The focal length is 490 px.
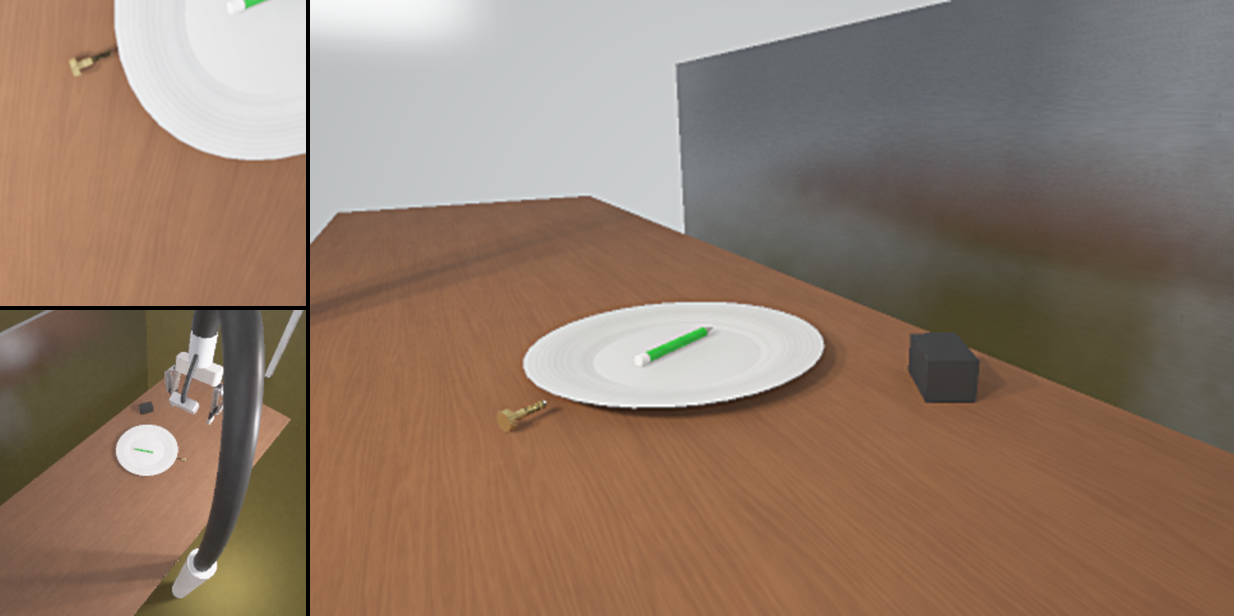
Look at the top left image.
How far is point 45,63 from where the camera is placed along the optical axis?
1.272ft

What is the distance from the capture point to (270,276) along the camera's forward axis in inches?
20.15

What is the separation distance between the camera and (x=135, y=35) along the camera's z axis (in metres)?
0.380

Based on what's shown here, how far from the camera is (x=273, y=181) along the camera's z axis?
46.7cm

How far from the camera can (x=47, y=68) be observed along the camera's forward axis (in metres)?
0.390

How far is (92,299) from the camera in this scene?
0.491m
